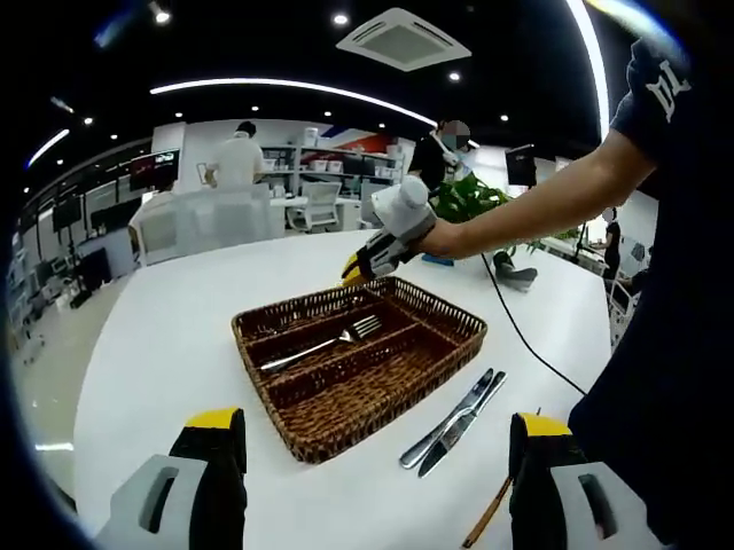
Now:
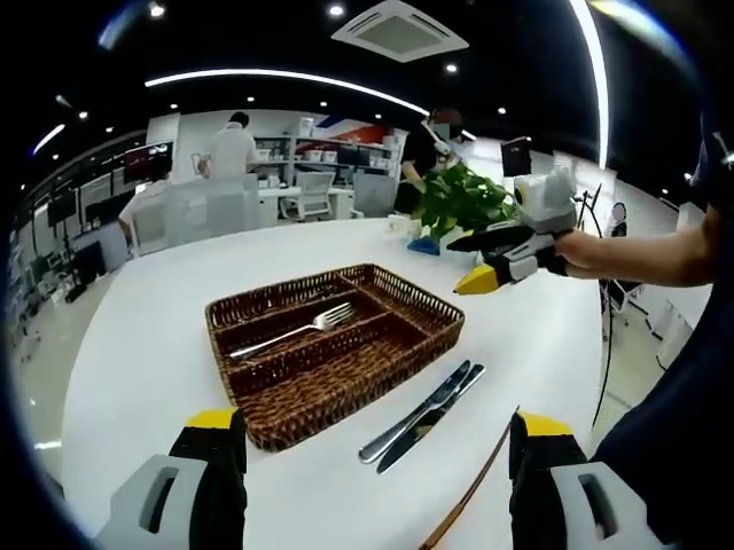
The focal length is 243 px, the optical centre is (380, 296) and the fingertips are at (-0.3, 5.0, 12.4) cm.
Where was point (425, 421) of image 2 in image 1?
[457, 427]
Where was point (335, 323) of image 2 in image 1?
[364, 335]
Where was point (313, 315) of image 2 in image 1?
[341, 327]
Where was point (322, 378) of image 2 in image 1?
[358, 389]
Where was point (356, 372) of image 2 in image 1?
[389, 383]
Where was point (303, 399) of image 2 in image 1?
[340, 410]
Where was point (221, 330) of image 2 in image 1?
[252, 343]
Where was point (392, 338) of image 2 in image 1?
[419, 349]
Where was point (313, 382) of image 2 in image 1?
[349, 393]
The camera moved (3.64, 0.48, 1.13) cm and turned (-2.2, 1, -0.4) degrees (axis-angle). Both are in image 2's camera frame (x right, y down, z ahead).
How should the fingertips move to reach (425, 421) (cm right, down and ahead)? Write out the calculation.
Same point in image 1: (457, 427)
Lens distortion: too large to triangulate
Depth by eye ~ 24.8 cm
Right of the camera ~ 5.1 cm
Down from the camera ~ 14.4 cm
Offset = (right, down, depth) - fingertips = (5.1, 14.4, 24.8) - (-0.3, 5.0, 12.4) = (5.4, 9.4, 12.4) cm
If I closed now, would that point be between the fingertips? no
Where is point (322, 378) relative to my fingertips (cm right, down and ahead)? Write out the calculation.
Same point in image 1: (358, 389)
Lens distortion: too large to triangulate
Depth by eye ~ 28.1 cm
Right of the camera ~ -7.1 cm
Down from the camera ~ 10.2 cm
Offset = (right, down, depth) - fingertips = (-7.1, 10.2, 28.1) - (-0.3, 5.0, 12.4) = (-6.8, 5.2, 15.7) cm
If I closed now, would that point be between the fingertips? no
